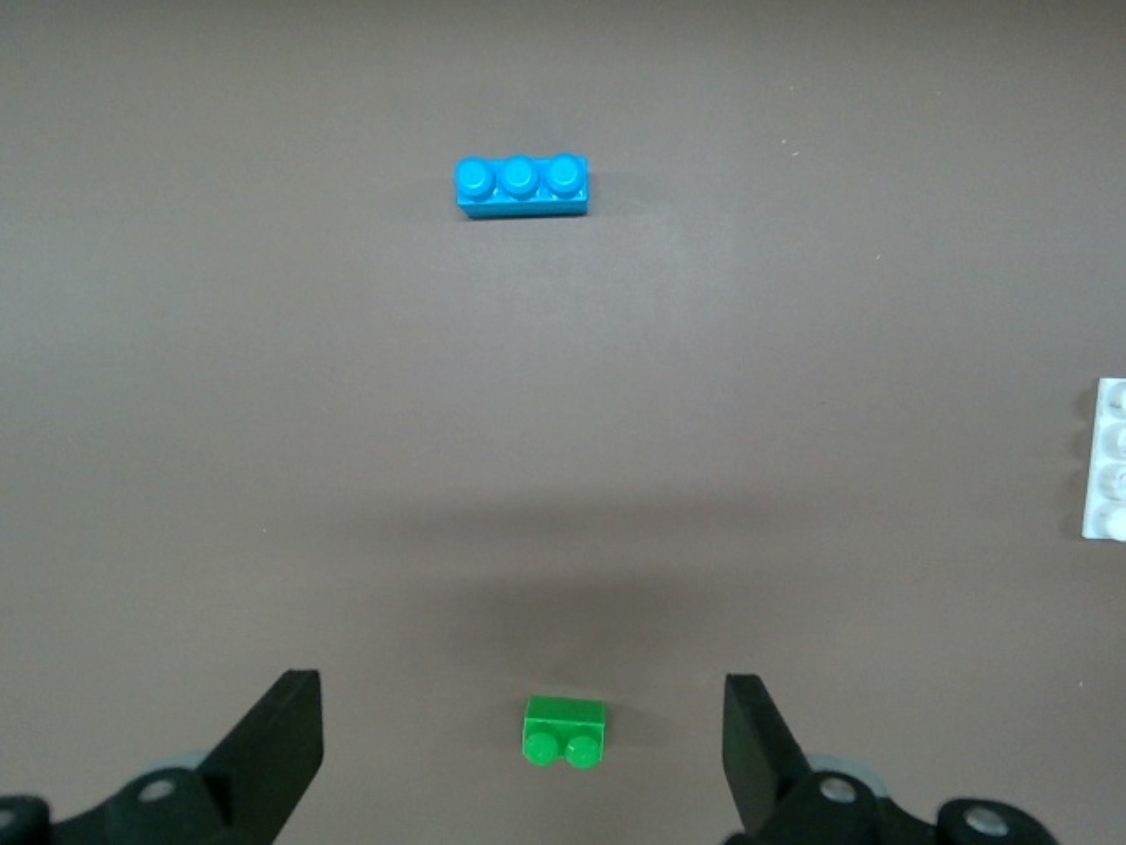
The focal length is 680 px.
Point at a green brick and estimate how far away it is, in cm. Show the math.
Pixel: (560, 726)
Edges: (523, 729), (603, 735)
Apparent size = sqrt((603 - 523)^2 + (735 - 729)^2) = 80 px
True size ≈ 6.2 cm
Depth = focal length * true size / apparent size = 680 * 6.2 / 80 = 52.7 cm
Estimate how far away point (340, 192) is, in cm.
52.3
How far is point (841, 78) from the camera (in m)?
0.509
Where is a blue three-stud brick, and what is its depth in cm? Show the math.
Pixel: (518, 185)
Edges: (456, 188), (586, 183)
Apparent size = sqrt((586 - 456)^2 + (188 - 183)^2) = 130 px
True size ≈ 9.1 cm
Depth = focal length * true size / apparent size = 680 * 9.1 / 130 = 47.6 cm
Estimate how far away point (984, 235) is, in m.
0.518
